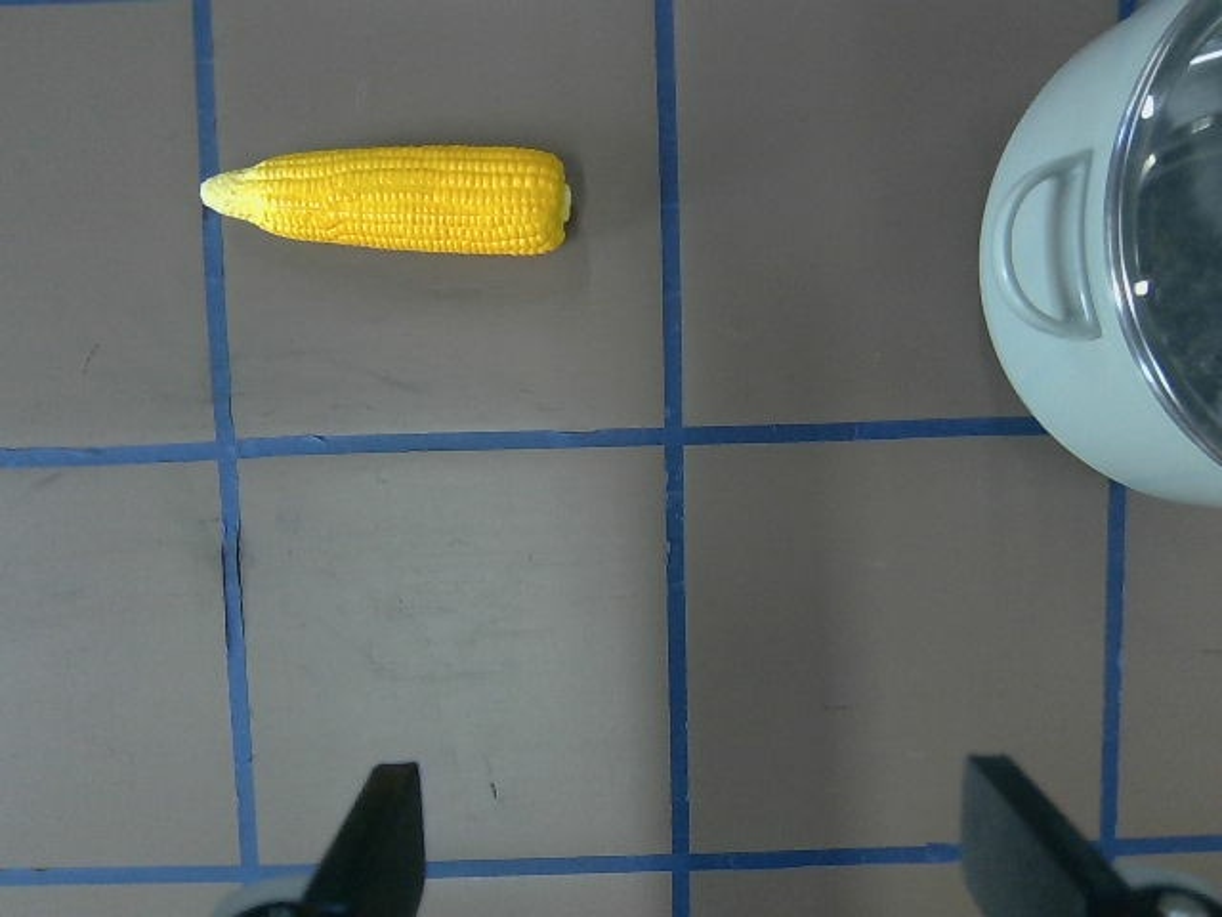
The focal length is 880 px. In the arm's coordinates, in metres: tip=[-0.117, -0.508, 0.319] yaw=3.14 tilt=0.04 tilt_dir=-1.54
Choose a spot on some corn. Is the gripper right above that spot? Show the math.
Corn: at (405, 199)
Spot straight below the gripper: (640, 530)
Gap right in the picture ≈ -0.111 m
Gap up in the picture ≈ 0.167 m
Picture right, in the arm's axes = (cos(yaw), sin(yaw)) = (cos(3.14), sin(3.14)) = (-1.000, 0.002)
Picture up, in the arm's axes = (-sin(yaw), cos(yaw)) = (-0.002, -1.000)
Move = gap right × picture right + gap up × picture up = -0.111 × (-1.000, 0.002) + 0.167 × (-0.002, -1.000) = (0.111, -0.167) m
Target = tip + move = (-0.117, -0.508) + (0.111, -0.167) = (-0.006, -0.675) m
Length of the move = √(0.111² + (-0.167)²) = 0.201 m
Lined up (within 0.02 m)? 0.201 ≥ 0.02, so no
